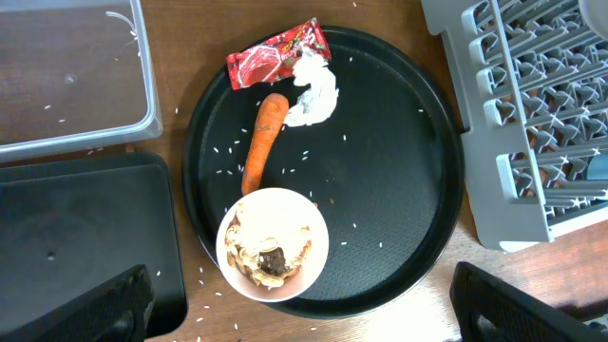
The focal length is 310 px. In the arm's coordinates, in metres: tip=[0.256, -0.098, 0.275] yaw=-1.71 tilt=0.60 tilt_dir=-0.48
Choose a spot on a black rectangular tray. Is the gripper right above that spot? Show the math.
Black rectangular tray: pixel (85, 237)
Spot straight below the gripper: (252, 225)
Error right in the image ~ -0.178 m
Error up in the image ~ -0.016 m
Image right, in the arm's axes = (cos(yaw), sin(yaw)) = (cos(-1.71), sin(-1.71)) = (-0.139, -0.990)
Image up, in the arm's axes = (-sin(yaw), cos(yaw)) = (0.990, -0.139)
Move = error right * image right + error up * image up = -0.178 * (-0.139, -0.990) + (-0.016) * (0.990, -0.139) = (0.009, 0.178) m
New position = tip + move = (0.256, -0.098) + (0.009, 0.178) = (0.265, 0.080) m
Distance to move = sqrt(0.009**2 + 0.178**2) = 0.178 m
Lined up (within 0.02 m)? 0.178 >= 0.02, so no
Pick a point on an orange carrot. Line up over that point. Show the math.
Orange carrot: pixel (263, 142)
Spot straight below the gripper: (252, 225)
Error right in the image ~ 0.011 m
Error up in the image ~ 0.094 m
Image right, in the arm's axes = (cos(yaw), sin(yaw)) = (cos(-1.71), sin(-1.71)) = (-0.139, -0.990)
Image up, in the arm's axes = (-sin(yaw), cos(yaw)) = (0.990, -0.139)
Move = error right * image right + error up * image up = 0.011 * (-0.139, -0.990) + 0.094 * (0.990, -0.139) = (0.092, -0.024) m
New position = tip + move = (0.256, -0.098) + (0.092, -0.024) = (0.348, -0.122) m
Distance to move = sqrt(0.092**2 + (-0.024)**2) = 0.095 m
Lined up to begin with (within 0.02 m)? 0.095 >= 0.02, so no
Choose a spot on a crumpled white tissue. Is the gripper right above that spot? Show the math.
Crumpled white tissue: pixel (316, 95)
Spot straight below the gripper: (252, 225)
Error right in the image ~ 0.076 m
Error up in the image ~ 0.159 m
Image right, in the arm's axes = (cos(yaw), sin(yaw)) = (cos(-1.71), sin(-1.71)) = (-0.139, -0.990)
Image up, in the arm's axes = (-sin(yaw), cos(yaw)) = (0.990, -0.139)
Move = error right * image right + error up * image up = 0.076 * (-0.139, -0.990) + 0.159 * (0.990, -0.139) = (0.147, -0.097) m
New position = tip + move = (0.256, -0.098) + (0.147, -0.097) = (0.403, -0.195) m
Distance to move = sqrt(0.147**2 + (-0.097)**2) = 0.176 m
Lined up (within 0.02 m)? 0.176 >= 0.02, so no
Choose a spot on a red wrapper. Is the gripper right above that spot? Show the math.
Red wrapper: pixel (277, 55)
Spot straight below the gripper: (252, 225)
Error right in the image ~ 0.026 m
Error up in the image ~ 0.205 m
Image right, in the arm's axes = (cos(yaw), sin(yaw)) = (cos(-1.71), sin(-1.71)) = (-0.139, -0.990)
Image up, in the arm's axes = (-sin(yaw), cos(yaw)) = (0.990, -0.139)
Move = error right * image right + error up * image up = 0.026 * (-0.139, -0.990) + 0.205 * (0.990, -0.139) = (0.199, -0.054) m
New position = tip + move = (0.256, -0.098) + (0.199, -0.054) = (0.455, -0.152) m
Distance to move = sqrt(0.199**2 + (-0.054)**2) = 0.206 m
Lined up (within 0.02 m)? 0.206 >= 0.02, so no
